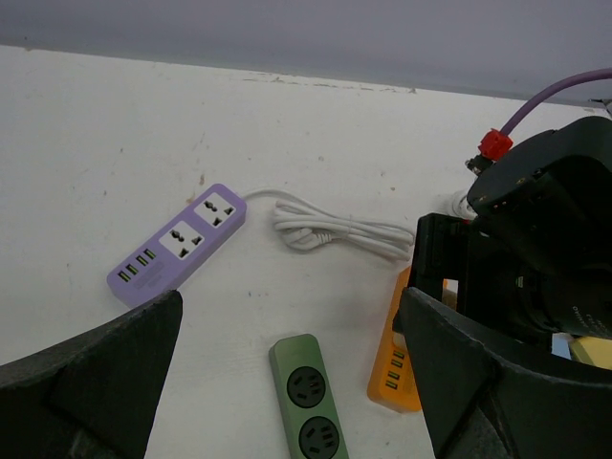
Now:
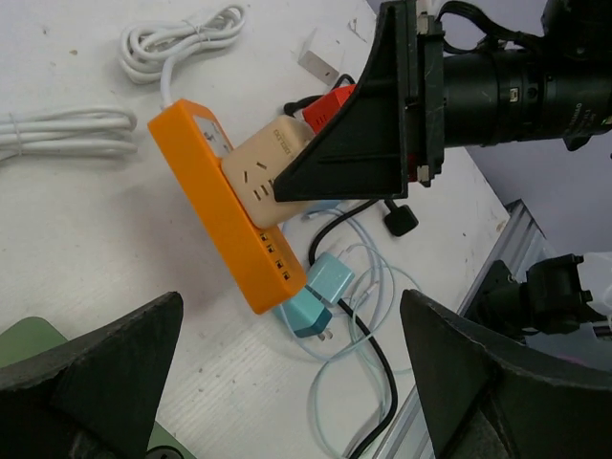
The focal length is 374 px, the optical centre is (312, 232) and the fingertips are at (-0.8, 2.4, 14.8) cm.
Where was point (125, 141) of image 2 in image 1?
[404, 250]
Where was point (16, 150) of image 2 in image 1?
[343, 236]
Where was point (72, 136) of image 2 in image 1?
[375, 237]
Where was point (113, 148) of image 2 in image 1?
[395, 253]
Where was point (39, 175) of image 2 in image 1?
[346, 254]
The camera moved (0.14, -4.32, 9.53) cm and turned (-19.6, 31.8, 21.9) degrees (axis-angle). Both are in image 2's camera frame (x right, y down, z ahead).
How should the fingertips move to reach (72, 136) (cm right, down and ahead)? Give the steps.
In image 1: (375, 237)
Lens distortion: too large to triangulate
Depth ≈ 30.4 cm
Right of the camera ≈ -19.8 cm
Down from the camera ≈ -7.9 cm
From the fingertips = (right, down, depth) - fingertips = (-19.8, -7.9, 30.4) - (-0.8, 2.4, 14.8) = (-19.0, -10.3, 15.6) cm
Between the fingers? no
